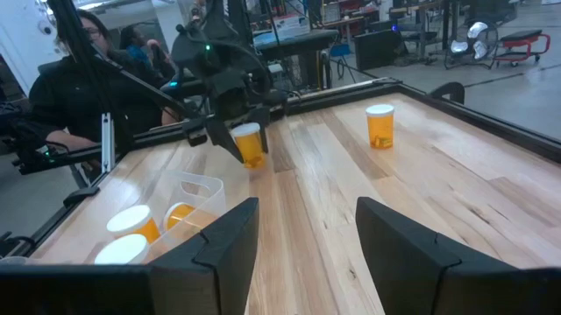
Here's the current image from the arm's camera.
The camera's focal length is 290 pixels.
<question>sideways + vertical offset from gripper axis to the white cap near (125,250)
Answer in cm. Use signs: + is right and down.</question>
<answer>-15.0, 10.9</answer>
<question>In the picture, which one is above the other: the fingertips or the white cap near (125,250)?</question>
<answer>the fingertips</answer>
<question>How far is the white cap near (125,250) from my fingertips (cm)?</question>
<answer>21.7</answer>
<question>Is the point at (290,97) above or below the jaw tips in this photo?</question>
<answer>above</answer>
